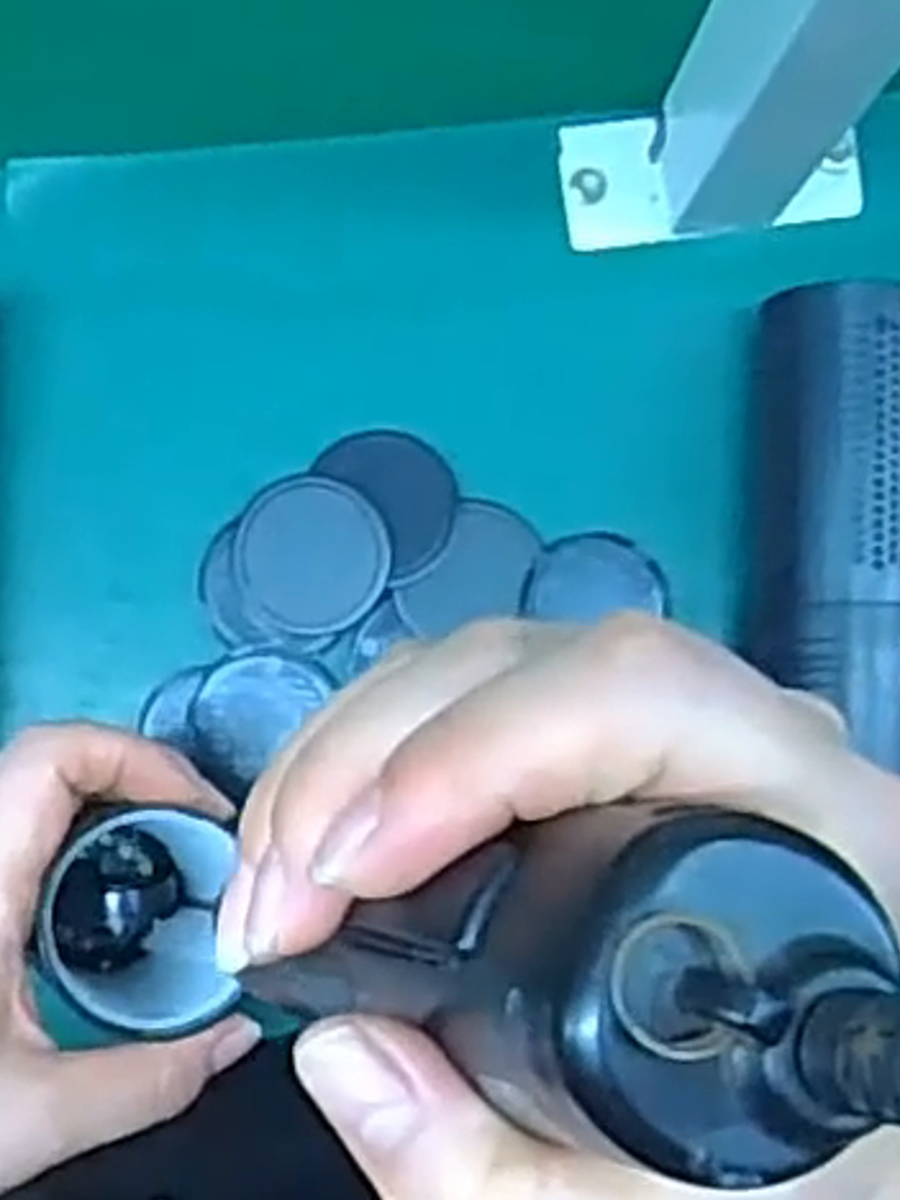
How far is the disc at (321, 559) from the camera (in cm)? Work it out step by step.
Opposite edges: (311, 473), (311, 644)
Real size ≈ 5.5 cm
Size in pixels = 644 − 473 = 171 px
Focal length ≈ 1590 px
Depth = focal length × real size / size in pixels = 1590 × 5.5 / 171 = 51.1 cm
